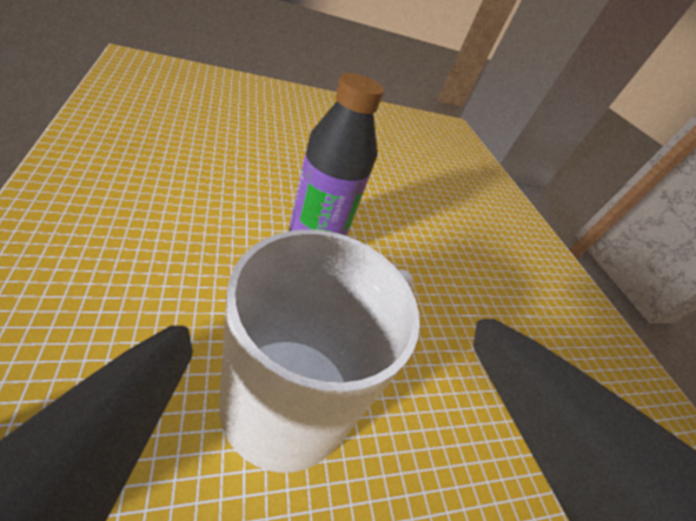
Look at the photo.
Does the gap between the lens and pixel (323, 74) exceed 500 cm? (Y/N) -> N
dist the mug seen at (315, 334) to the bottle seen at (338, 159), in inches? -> 4.8 in
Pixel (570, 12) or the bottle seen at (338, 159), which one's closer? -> the bottle seen at (338, 159)
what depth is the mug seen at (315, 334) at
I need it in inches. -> 9.5 in
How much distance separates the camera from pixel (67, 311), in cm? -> 22.6 cm
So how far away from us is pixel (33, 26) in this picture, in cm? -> 194.1 cm
